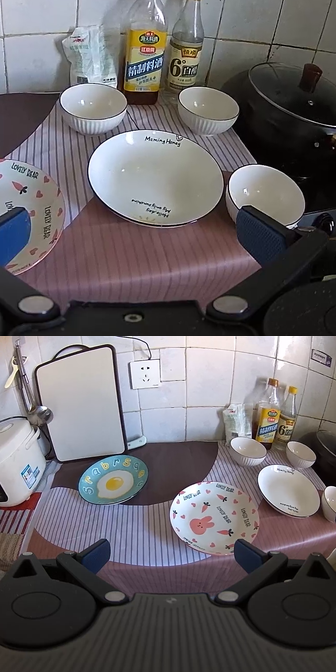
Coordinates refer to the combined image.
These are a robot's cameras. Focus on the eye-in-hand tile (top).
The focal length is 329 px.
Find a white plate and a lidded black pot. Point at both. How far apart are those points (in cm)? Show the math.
White plate: at (155, 176), depth ≈ 51.1 cm
Lidded black pot: at (301, 106), depth ≈ 54.3 cm
Offset in the image plane ≈ 29.6 cm
Depth offset = 54.3 − 51.1 = 3.2 cm
Total distance = √(offset in the image plane² + depth offset²) = √(29.6² + 3.2²) = 29.8 cm
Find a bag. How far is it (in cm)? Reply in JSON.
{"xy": [91, 55], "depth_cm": 63.3}
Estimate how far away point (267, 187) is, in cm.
46.7
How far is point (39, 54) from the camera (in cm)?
64.0
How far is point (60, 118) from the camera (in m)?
0.612
